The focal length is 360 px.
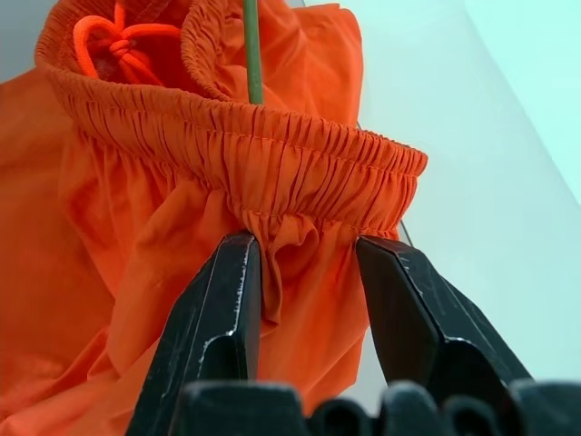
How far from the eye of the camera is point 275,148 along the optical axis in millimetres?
87

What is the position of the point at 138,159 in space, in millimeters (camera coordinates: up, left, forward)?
(18, 45, 109)

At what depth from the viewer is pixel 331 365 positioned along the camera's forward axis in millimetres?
110

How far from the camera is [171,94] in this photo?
90 millimetres

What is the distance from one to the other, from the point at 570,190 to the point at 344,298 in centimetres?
46.6

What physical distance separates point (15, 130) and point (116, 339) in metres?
0.140

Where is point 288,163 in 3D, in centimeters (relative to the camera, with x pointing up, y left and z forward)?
(1.3, -0.1, 8.8)

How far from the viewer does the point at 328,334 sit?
10.8cm

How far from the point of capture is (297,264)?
0.326ft

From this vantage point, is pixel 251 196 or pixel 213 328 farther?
pixel 251 196

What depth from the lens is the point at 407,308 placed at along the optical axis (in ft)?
0.227

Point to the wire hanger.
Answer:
[251, 51]

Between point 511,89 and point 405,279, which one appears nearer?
point 405,279

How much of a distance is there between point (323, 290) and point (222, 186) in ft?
0.136

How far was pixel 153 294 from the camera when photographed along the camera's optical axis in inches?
3.97

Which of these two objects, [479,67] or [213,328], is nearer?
[213,328]

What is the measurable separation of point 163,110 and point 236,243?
0.133 feet

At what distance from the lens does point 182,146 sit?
9.4 centimetres
